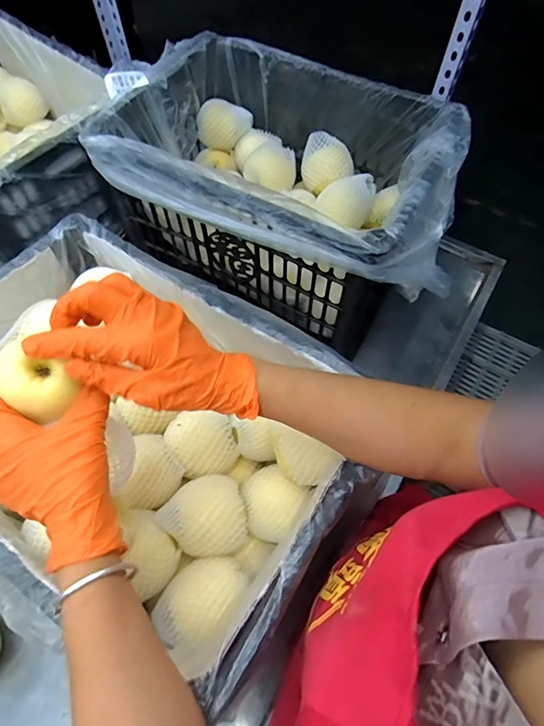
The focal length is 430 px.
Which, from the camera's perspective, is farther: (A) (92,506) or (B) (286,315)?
(B) (286,315)

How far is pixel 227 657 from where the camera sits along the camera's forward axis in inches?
13.13

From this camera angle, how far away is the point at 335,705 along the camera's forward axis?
0.771ft

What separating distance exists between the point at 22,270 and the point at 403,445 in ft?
1.587

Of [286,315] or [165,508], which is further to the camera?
[286,315]

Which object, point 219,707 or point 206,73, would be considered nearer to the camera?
point 219,707

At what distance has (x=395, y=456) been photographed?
1.239ft

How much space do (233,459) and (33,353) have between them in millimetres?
279

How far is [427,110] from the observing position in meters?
0.621

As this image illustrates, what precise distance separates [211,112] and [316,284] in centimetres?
40.9

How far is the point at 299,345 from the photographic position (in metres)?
0.460

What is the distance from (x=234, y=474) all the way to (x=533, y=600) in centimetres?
38.8

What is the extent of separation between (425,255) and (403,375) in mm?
274

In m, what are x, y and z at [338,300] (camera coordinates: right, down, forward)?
(0.097, -0.091, 0.622)

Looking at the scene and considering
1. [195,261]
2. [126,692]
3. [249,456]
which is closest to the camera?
[126,692]

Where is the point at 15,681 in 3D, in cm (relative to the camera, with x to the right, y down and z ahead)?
(-32.6, 40.4, 54.0)

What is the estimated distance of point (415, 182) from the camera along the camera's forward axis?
55.4 cm

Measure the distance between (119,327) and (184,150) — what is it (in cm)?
59.1

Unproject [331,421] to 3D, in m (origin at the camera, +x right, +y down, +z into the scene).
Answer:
(0.053, 0.052, 0.378)

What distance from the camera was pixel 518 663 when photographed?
8.11 inches

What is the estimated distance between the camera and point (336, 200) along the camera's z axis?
0.691 m

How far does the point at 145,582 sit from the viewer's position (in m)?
0.440

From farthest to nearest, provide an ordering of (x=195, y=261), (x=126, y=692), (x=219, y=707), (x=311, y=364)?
(x=195, y=261)
(x=311, y=364)
(x=219, y=707)
(x=126, y=692)
